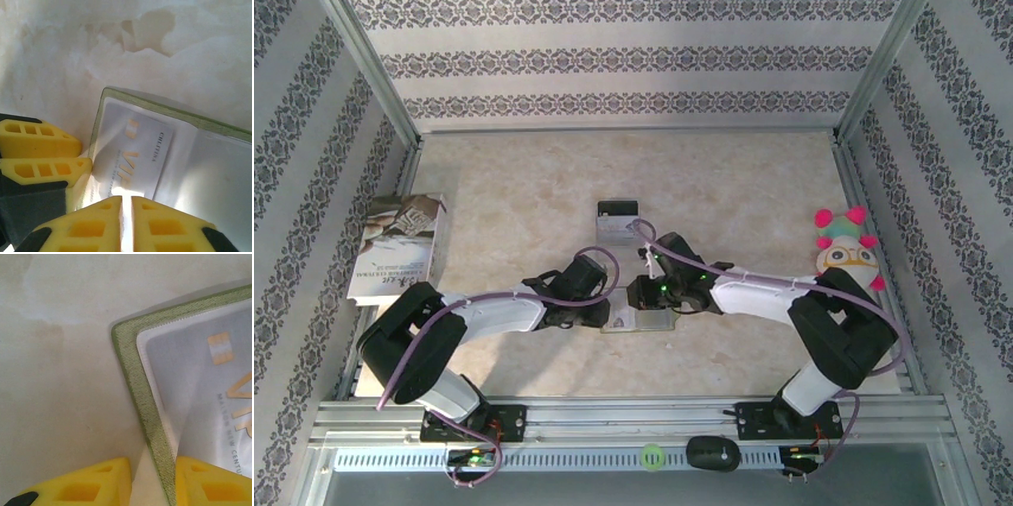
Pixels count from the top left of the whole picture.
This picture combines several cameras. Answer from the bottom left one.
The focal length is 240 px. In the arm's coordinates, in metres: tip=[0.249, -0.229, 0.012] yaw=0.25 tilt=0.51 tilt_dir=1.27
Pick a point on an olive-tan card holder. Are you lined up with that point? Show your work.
Olive-tan card holder: at (141, 396)
Going straight down, the gripper lands at: (150, 466)
Offset right in the picture ~ -0.004 m
Offset up in the picture ~ 0.028 m
Picture right, in the arm's axes = (cos(yaw), sin(yaw)) = (cos(0.25), sin(0.25)) = (0.969, 0.247)
Picture up, in the arm's axes = (-sin(yaw), cos(yaw)) = (-0.247, 0.969)
Move = offset right * picture right + offset up * picture up = -0.004 * (0.969, 0.247) + 0.028 * (-0.247, 0.969) = (-0.011, 0.026) m
Goal = tip + move = (0.249, -0.229) + (-0.011, 0.026) = (0.238, -0.203) m
Length of the move = sqrt((-0.011)**2 + 0.026**2) = 0.028 m
Lined up (within 0.02 m)? 0.028 >= 0.02, so no
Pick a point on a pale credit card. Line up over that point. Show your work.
Pale credit card: at (233, 396)
Going straight down, the gripper lands at: (150, 466)
Offset right in the picture ~ 0.035 m
Offset up in the picture ~ 0.027 m
Picture right, in the arm's axes = (cos(yaw), sin(yaw)) = (cos(0.25), sin(0.25)) = (0.969, 0.247)
Picture up, in the arm's axes = (-sin(yaw), cos(yaw)) = (-0.247, 0.969)
Move = offset right * picture right + offset up * picture up = 0.035 * (0.969, 0.247) + 0.027 * (-0.247, 0.969) = (0.027, 0.035) m
Goal = tip + move = (0.249, -0.229) + (0.027, 0.035) = (0.276, -0.194) m
Length of the move = sqrt(0.027**2 + 0.035**2) = 0.044 m
Lined up before the move (within 0.02 m)? 0.044 >= 0.02, so no
